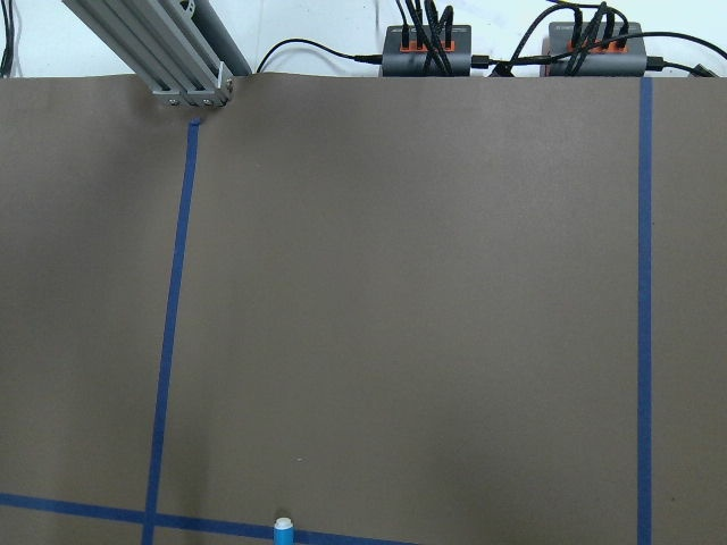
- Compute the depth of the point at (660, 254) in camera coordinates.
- Roughly 425 mm
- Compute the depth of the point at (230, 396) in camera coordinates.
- Roughly 450 mm
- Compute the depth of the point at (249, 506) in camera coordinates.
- Roughly 433 mm
